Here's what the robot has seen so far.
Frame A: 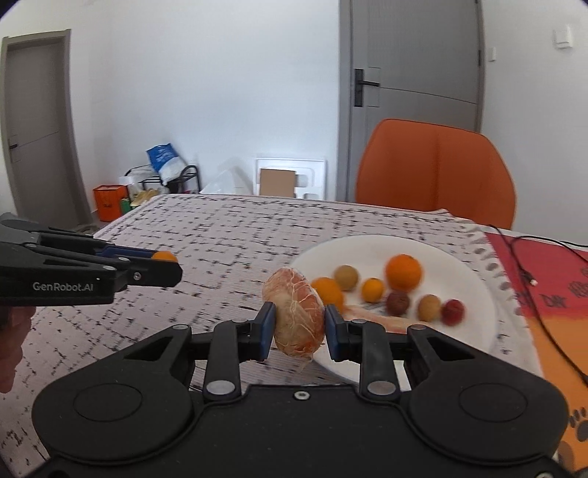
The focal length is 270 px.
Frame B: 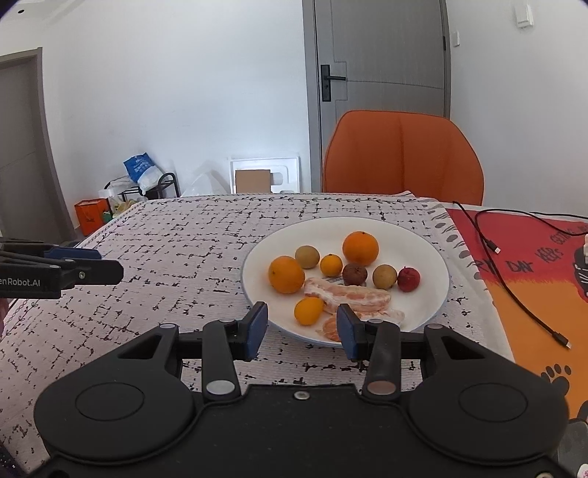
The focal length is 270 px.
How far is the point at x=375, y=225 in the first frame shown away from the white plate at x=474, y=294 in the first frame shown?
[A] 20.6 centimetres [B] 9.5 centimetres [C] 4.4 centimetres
A
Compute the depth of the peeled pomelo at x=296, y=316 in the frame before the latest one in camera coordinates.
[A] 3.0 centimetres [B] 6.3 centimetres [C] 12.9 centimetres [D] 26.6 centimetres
C
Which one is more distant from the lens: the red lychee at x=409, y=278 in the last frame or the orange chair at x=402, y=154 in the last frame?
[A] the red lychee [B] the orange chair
B
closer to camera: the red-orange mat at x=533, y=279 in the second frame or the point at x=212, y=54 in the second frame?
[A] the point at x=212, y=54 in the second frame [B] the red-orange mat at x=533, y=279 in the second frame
B
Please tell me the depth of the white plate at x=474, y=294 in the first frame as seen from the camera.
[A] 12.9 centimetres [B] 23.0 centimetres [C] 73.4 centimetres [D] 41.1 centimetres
B
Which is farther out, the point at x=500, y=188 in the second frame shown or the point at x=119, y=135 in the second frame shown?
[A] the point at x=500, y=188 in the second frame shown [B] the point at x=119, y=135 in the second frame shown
B
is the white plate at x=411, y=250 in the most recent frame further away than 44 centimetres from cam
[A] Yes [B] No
B
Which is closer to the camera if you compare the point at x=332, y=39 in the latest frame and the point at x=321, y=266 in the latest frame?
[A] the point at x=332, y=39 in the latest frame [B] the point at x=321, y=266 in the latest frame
B
